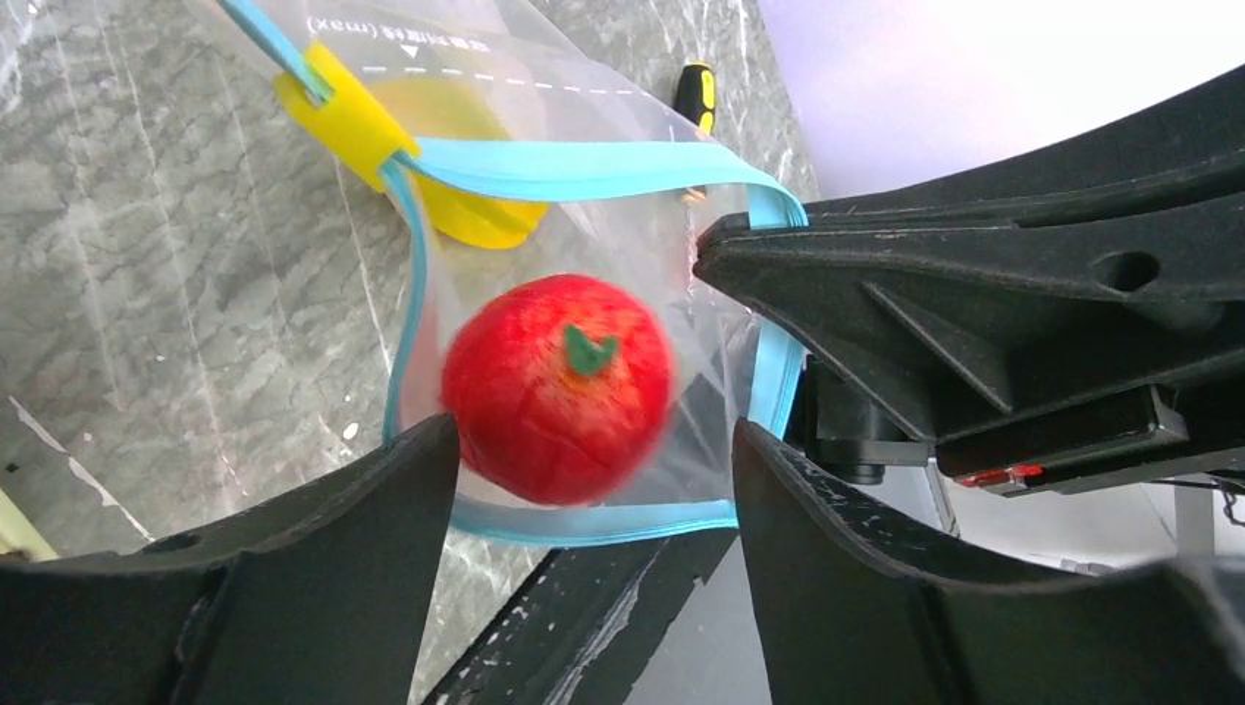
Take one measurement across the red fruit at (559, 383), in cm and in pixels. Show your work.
Physical size ≈ 5.6 cm
Endpoints: (506, 490), (609, 285)
Size in pixels = √((609 - 506)² + (490 - 285)²) = 229 px
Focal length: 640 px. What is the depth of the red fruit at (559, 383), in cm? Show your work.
Depth = focal length · physical size / size in pixels = 640 · 5.6 / 229 = 15.7 cm
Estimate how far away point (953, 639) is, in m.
0.051
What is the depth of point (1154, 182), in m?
0.116
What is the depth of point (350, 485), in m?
0.098
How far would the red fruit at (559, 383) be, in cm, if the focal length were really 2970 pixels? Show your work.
Depth = focal length · physical size / size in pixels = 2970 · 5.6 / 229 = 72.6 cm
